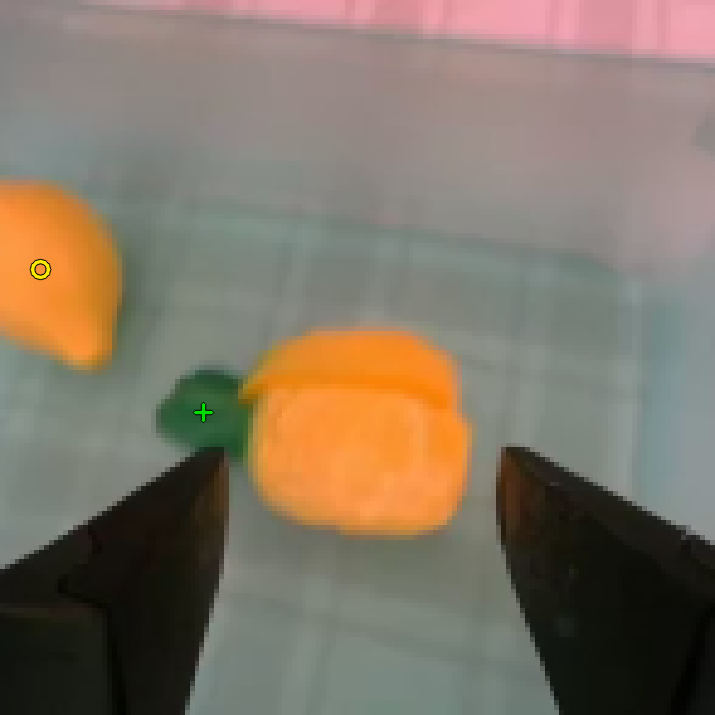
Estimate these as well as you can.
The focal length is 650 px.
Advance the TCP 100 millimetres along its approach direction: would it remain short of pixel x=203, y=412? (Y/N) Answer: N
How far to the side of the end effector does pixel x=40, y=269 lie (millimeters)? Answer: 80 millimetres to the left
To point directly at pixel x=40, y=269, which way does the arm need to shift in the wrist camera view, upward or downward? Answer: up
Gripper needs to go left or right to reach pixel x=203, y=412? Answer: left
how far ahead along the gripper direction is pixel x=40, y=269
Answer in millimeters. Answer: 69 millimetres
